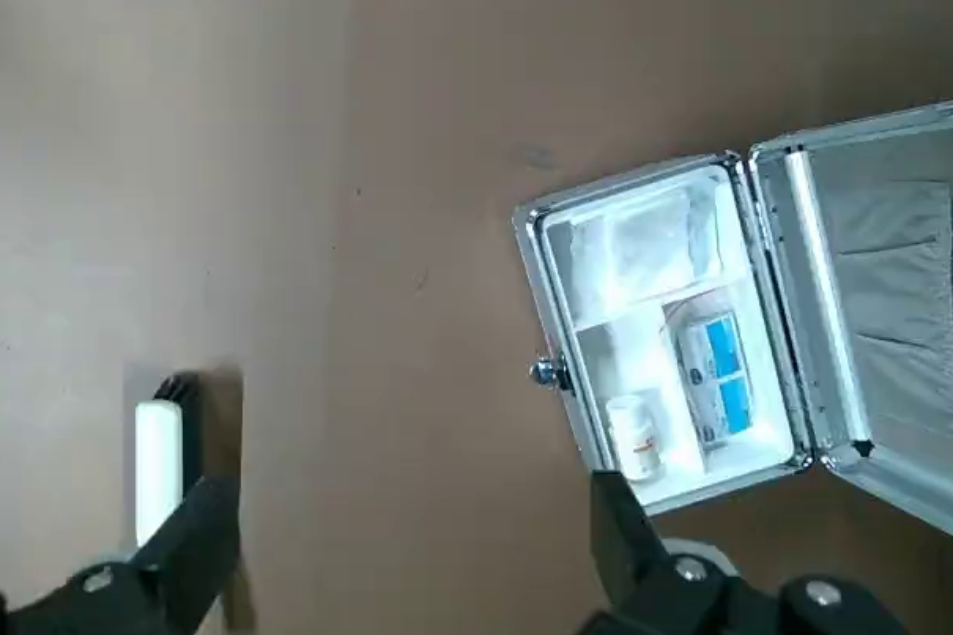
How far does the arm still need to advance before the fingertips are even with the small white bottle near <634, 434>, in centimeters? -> 29.9
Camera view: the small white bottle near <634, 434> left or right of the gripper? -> right
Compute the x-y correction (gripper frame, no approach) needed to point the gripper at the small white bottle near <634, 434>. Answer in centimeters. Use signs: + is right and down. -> [14.6, 11.0]
